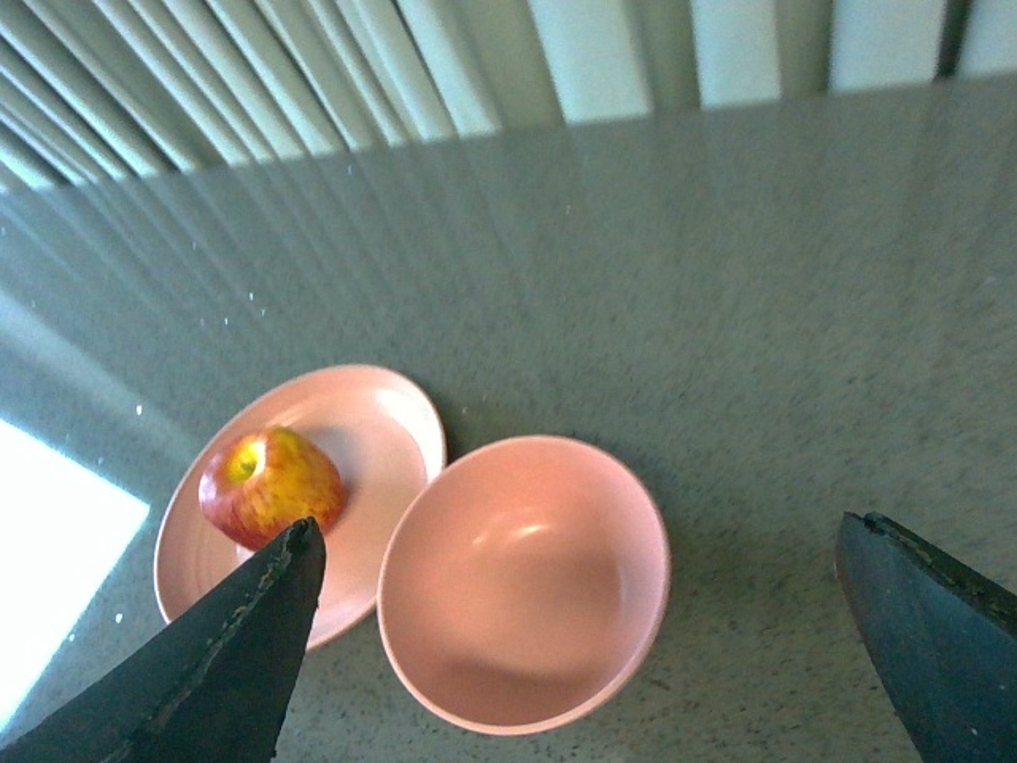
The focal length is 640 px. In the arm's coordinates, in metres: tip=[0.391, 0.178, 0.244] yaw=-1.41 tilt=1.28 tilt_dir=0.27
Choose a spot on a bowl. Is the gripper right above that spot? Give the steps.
Bowl: at (525, 584)
Where the gripper would land: below the image
Offset right in the image ≈ -0.074 m
Offset up in the image ≈ 0.096 m
Image right, in the arm's axes = (cos(yaw), sin(yaw)) = (cos(-1.41), sin(-1.41)) = (0.160, -0.987)
Image up, in the arm's axes = (-sin(yaw), cos(yaw)) = (0.987, 0.160)
Move = offset right · image right + offset up · image up = -0.074 · (0.160, -0.987) + 0.096 · (0.987, 0.160) = (0.083, 0.088) m
New position = tip + move = (0.391, 0.178) + (0.083, 0.088) = (0.474, 0.266) m
Distance to move = √(0.083² + 0.088²) = 0.121 m
Lined up (within 0.02 m)? 0.121 ≥ 0.02, so no
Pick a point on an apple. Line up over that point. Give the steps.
Apple: at (270, 480)
Where the gripper would land: below the image
Offset right in the image ≈ -0.211 m
Offset up in the image ≈ 0.156 m
Image right, in the arm's axes = (cos(yaw), sin(yaw)) = (cos(-1.41), sin(-1.41)) = (0.160, -0.987)
Image up, in the arm's axes = (-sin(yaw), cos(yaw)) = (0.987, 0.160)
Move = offset right · image right + offset up · image up = -0.211 · (0.160, -0.987) + 0.156 · (0.987, 0.160) = (0.120, 0.233) m
New position = tip + move = (0.391, 0.178) + (0.120, 0.233) = (0.511, 0.411) m
Distance to move = √(0.120² + 0.233²) = 0.262 m
Lined up to begin with (within 0.02 m)? 0.262 ≥ 0.02, so no
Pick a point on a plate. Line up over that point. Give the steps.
Plate: at (366, 414)
Where the gripper would land: below the image
Offset right in the image ≈ -0.189 m
Offset up in the image ≈ 0.238 m
Image right, in the arm's axes = (cos(yaw), sin(yaw)) = (cos(-1.41), sin(-1.41)) = (0.160, -0.987)
Image up, in the arm's axes = (-sin(yaw), cos(yaw)) = (0.987, 0.160)
Move = offset right · image right + offset up · image up = -0.189 · (0.160, -0.987) + 0.238 · (0.987, 0.160) = (0.205, 0.225) m
New position = tip + move = (0.391, 0.178) + (0.205, 0.225) = (0.596, 0.403) m
Distance to move = √(0.205² + 0.225²) = 0.304 m
Lined up to begin with (within 0.02 m)? 0.304 ≥ 0.02, so no
